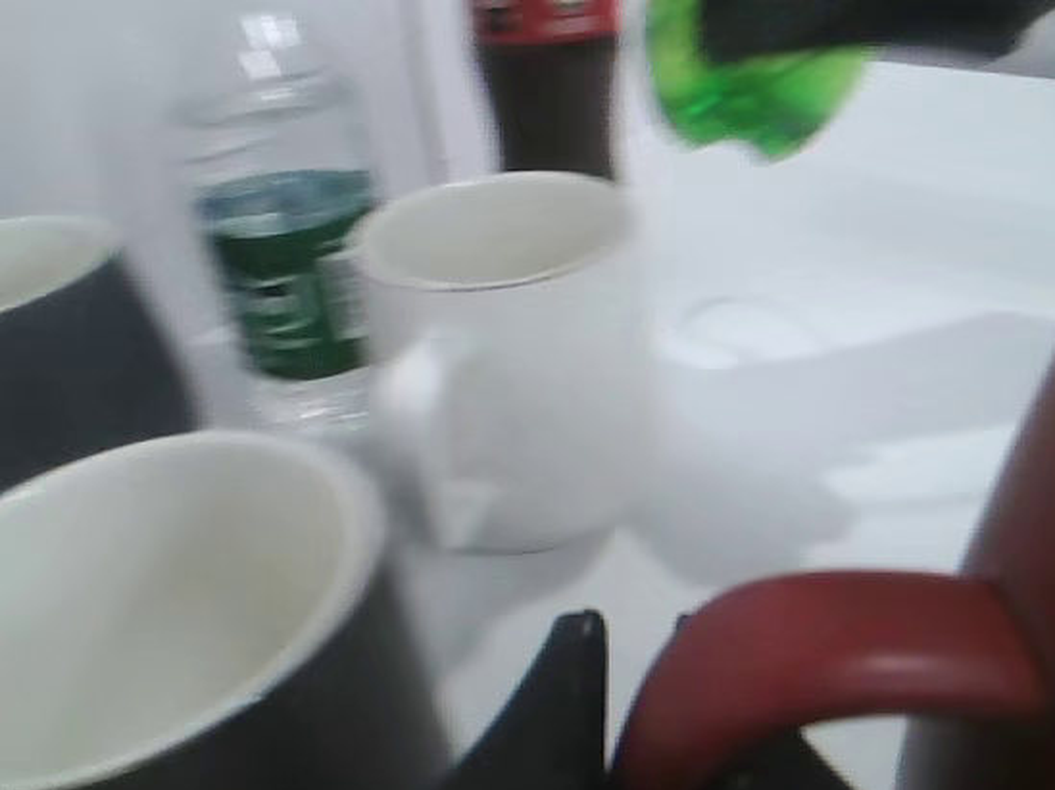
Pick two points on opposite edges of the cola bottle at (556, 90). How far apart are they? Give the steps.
Real size ≈ 5.0 cm
Opposite edges: (485, 90), (613, 90)
Size in pixels = 613 - 485 = 128 px
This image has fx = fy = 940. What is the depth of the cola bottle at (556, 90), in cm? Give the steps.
Distance = focal length · real size / size in pixels = 940 · 5.0 / 128 = 36.7 cm
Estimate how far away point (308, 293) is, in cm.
31.2
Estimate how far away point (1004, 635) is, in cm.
7.5
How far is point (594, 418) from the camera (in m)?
0.267
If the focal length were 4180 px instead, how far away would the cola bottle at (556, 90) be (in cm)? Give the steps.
Distance = focal length · real size / size in pixels = 4180 · 5.0 / 128 = 163.3 cm
